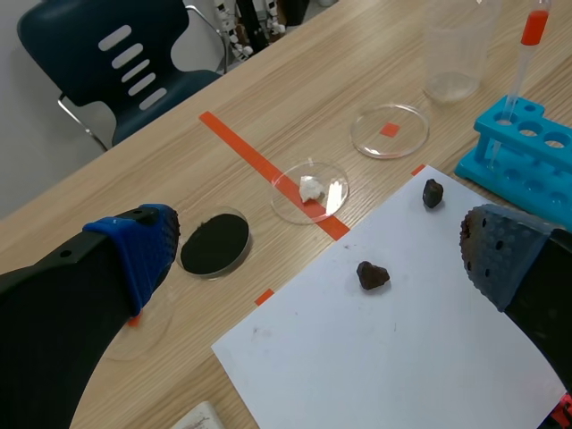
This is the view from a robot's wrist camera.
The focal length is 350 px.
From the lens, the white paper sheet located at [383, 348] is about 29.4 centimetres away.
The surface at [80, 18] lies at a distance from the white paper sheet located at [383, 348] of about 114.9 centimetres.
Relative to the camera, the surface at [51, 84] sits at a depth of 117.6 centimetres.
